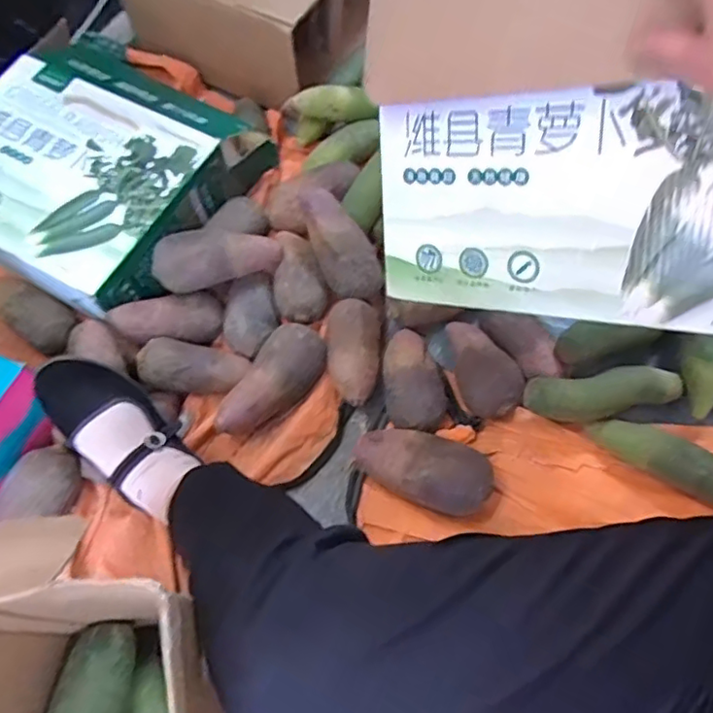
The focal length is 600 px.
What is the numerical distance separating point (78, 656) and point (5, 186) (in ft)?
2.049

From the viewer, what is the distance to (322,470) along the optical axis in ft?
2.488

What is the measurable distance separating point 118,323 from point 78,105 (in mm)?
337

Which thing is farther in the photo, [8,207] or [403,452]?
[8,207]

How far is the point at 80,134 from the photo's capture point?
0.832m

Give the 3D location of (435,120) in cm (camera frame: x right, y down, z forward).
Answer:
(6.7, -20.1, 51.2)

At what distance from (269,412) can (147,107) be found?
0.469 meters

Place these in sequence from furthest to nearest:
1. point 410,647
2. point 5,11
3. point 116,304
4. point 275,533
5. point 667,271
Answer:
point 5,11 > point 116,304 > point 275,533 > point 667,271 > point 410,647

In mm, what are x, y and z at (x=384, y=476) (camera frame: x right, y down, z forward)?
(32, 140, 703)

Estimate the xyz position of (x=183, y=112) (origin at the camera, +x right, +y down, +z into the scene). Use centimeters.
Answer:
(-24.6, -34.7, 85.5)

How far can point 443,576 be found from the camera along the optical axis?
351mm

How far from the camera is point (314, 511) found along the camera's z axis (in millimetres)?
729

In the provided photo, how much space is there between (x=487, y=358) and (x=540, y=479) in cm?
16.4

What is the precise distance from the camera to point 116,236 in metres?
0.755

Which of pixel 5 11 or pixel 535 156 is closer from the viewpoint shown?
pixel 535 156

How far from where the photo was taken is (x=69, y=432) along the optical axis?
2.169ft

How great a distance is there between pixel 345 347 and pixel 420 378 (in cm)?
10.1

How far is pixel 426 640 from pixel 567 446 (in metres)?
0.493

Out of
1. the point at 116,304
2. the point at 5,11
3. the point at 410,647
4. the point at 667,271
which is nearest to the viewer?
the point at 410,647

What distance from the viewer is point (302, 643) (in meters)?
0.316

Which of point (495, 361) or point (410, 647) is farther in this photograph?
point (495, 361)

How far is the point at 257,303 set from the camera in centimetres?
81.6

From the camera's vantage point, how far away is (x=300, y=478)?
0.748 m
